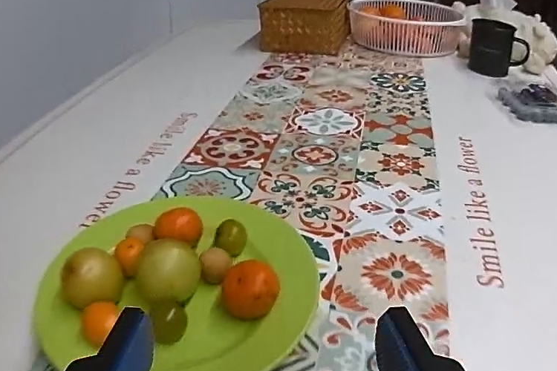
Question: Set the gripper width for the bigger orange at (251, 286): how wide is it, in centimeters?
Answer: 3.9 cm

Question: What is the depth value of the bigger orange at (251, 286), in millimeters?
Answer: 308 mm

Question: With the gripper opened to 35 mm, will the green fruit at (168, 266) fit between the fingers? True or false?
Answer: false

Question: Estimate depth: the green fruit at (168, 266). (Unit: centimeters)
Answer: 31.8 cm

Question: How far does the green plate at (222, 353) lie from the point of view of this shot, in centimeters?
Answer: 29.5 cm

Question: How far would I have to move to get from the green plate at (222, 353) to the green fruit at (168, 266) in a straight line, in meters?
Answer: 0.073 m

